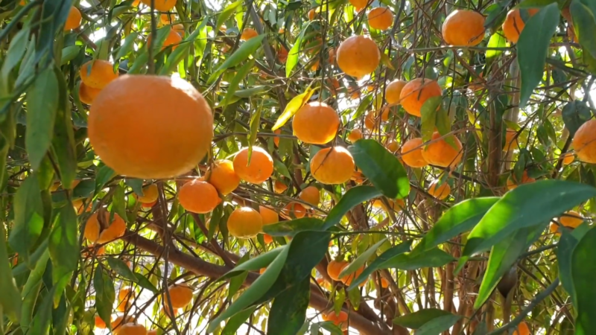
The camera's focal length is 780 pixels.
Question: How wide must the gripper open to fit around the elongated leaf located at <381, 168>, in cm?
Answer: Roughly 2.6 cm.

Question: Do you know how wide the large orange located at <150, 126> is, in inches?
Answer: Close to 2.4 in.

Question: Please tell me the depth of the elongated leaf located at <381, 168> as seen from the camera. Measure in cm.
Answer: The depth is 57.5 cm.

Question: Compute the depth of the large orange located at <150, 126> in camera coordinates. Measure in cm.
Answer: Somewhere near 45.9 cm.

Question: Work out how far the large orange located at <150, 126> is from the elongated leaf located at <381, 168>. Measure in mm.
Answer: I get 190 mm.

